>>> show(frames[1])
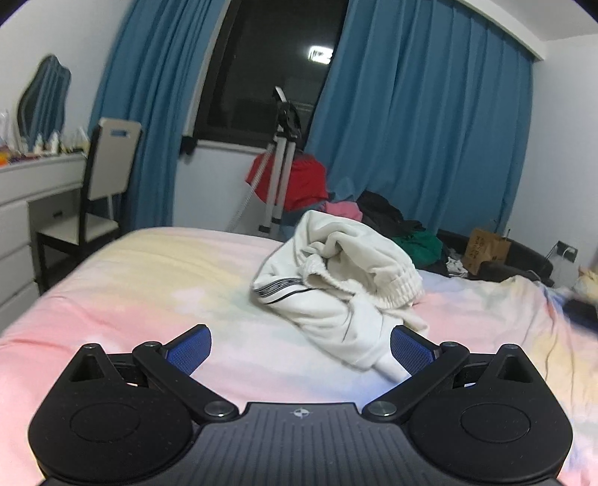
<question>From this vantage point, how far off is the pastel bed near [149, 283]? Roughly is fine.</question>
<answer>0.4 m.</answer>
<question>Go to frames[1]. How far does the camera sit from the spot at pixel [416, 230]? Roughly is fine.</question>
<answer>1.5 m.</answer>
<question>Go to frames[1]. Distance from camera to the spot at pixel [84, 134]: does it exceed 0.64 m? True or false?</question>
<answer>True.</answer>
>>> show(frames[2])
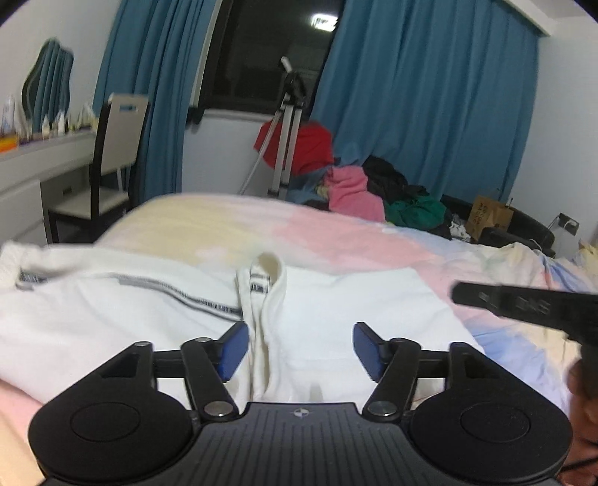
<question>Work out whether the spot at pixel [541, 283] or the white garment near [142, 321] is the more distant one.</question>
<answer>The spot at pixel [541, 283].</answer>
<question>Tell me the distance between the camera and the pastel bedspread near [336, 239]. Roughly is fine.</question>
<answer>0.7 m.</answer>
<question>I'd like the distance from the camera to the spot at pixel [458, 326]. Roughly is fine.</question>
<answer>0.4 m.</answer>
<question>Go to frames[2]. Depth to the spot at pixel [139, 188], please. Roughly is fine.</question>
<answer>1.7 m.</answer>
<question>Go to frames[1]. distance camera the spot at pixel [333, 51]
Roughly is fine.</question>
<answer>1.5 m.</answer>
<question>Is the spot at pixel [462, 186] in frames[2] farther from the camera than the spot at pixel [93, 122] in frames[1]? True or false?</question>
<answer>True.</answer>
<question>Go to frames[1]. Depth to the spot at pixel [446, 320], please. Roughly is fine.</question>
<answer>0.5 m.</answer>
